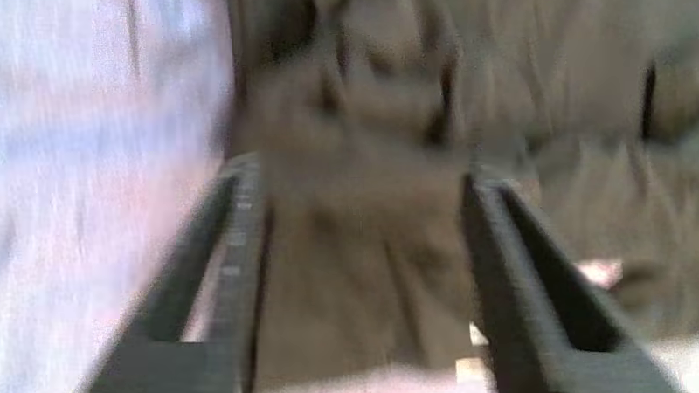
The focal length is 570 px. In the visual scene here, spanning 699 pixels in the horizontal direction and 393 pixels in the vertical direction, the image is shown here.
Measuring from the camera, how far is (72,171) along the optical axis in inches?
8.88

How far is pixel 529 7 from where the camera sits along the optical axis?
322 mm

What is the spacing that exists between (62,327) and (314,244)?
118 mm

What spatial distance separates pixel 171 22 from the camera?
0.232 meters

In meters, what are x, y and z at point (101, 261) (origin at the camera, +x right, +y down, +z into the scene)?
(-0.108, 0.028, 0.242)

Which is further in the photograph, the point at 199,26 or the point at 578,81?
the point at 578,81

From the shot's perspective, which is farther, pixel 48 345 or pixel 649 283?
pixel 649 283

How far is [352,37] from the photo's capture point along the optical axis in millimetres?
230

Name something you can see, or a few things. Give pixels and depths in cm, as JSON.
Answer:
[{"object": "garment", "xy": [543, 47], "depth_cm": 32.4}]

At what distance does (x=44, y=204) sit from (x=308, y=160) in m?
0.109

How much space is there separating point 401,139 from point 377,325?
11.0 cm

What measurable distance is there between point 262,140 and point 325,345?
12.0 centimetres

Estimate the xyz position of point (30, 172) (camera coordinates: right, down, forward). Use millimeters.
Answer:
(-127, -9, 218)

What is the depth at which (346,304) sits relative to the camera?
11.76 inches

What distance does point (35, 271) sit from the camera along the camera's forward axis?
0.759ft

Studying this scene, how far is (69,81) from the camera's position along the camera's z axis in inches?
8.57

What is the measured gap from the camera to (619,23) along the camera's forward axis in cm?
34.5
